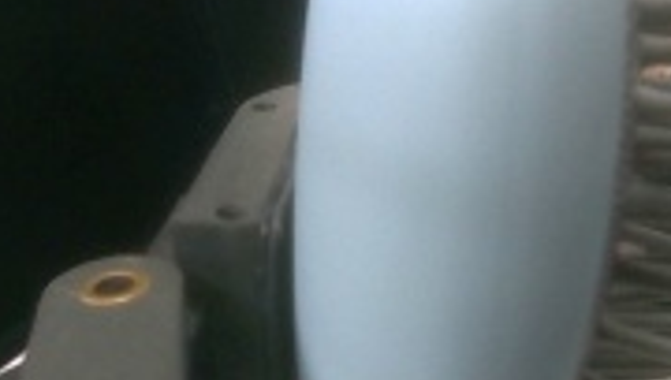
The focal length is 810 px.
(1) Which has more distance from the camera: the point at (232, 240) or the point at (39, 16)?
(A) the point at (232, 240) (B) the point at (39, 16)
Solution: B
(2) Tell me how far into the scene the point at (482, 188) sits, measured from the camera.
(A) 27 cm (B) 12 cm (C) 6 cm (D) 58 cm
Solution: C
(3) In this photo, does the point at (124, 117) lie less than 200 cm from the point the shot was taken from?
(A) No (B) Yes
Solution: B
